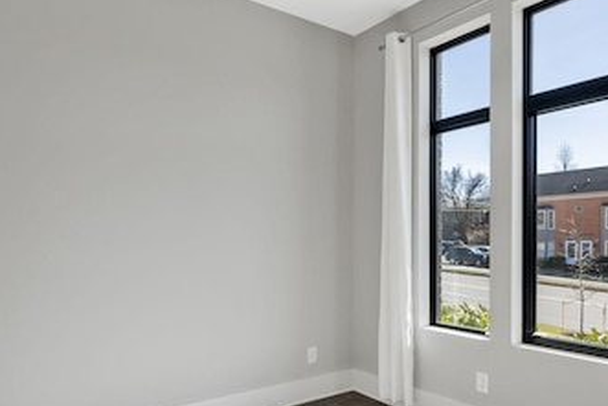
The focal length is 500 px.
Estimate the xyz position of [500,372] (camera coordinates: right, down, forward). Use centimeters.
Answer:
(122, 105, 301)

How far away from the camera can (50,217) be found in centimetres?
283

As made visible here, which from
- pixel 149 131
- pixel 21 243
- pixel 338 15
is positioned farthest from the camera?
pixel 338 15

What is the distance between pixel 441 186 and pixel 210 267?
1.79 m

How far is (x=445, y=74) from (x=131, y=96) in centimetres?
222

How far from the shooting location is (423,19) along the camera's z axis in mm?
3724

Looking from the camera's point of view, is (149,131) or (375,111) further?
(375,111)

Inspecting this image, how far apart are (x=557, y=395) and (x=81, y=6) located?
352 cm

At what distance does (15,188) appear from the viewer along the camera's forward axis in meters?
2.74

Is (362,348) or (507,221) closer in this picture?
(507,221)

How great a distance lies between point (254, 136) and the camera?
3.71 meters

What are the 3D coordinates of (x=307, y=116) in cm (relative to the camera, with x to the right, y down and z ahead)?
(3, -67, 404)

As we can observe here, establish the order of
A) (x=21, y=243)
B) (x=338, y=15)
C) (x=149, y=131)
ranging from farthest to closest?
(x=338, y=15), (x=149, y=131), (x=21, y=243)

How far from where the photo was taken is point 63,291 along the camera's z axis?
2.84 m

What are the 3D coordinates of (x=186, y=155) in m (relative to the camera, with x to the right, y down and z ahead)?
(-0.78, -0.30, 3.38)

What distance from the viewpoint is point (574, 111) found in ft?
9.63

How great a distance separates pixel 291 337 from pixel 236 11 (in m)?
2.41

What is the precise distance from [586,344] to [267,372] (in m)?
2.11

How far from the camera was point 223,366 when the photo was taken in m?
3.41

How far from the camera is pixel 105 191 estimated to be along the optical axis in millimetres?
3027

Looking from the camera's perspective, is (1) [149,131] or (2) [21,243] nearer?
(2) [21,243]

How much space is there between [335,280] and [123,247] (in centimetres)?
174

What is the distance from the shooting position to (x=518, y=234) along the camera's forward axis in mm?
3030
